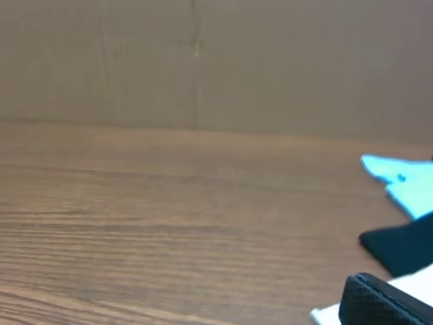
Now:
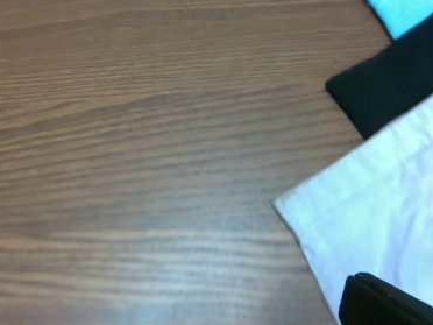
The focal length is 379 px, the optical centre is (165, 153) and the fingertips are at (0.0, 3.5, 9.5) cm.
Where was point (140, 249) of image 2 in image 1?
out of view
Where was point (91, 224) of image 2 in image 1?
[137, 300]
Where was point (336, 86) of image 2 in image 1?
[368, 239]
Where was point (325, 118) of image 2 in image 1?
[358, 262]
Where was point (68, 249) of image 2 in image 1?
[111, 316]
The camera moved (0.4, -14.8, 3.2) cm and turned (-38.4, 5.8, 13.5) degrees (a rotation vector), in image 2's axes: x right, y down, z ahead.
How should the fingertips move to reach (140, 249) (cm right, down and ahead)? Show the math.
Same point in image 1: out of view, so can't triangulate
Depth ≈ 28.4 cm
Right of the camera = (x − centre x) × depth / focal length = (140 − 165) × 28.4 / 379 = -1.9 cm
Down from the camera = (y − centre y) × depth / focal length = (249 − 153) × 28.4 / 379 = 7.2 cm
From the fingertips = (right, down, depth) − fingertips = (-1.9, 7.2, 28.4) − (0.0, 3.5, 9.5) = (-1.9, 3.7, 18.9) cm
Would closing now pinch that exact spot? no
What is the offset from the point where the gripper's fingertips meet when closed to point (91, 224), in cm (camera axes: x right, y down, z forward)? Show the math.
Same point in image 1: (137, 300)
Lens distortion: small
Without the rotation = (137, 300) rotated by (38.4, -5.8, -13.5) degrees = (102, 45)
Disparity in y = 45 − 224 = -179 px
Pixels from centre = 45 − 153 = -108 px
Depth = (focal length × move down − pixels from centre × move ahead) / disparity = (379 × (-14.8) − (-108) × 3.2) / (-179) = (-5609.2 − (-345.6)) / (-179) = -5263.6 / (-179) = 29.4 cm
Right of the camera = (x − centre x) × depth / focal length = (91 − 165) × 29.4 / 379 = -5.7 cm
Down from the camera = (y − centre y) × depth / focal length = (224 − 153) × 29.4 / 379 = 5.5 cm
From the fingertips = (right, down, depth) − fingertips = (-5.7, 5.5, 29.4) − (0.0, 3.5, 9.5) = (-5.7, 2.0, 19.9) cm
Would closing now pinch that exact spot? no
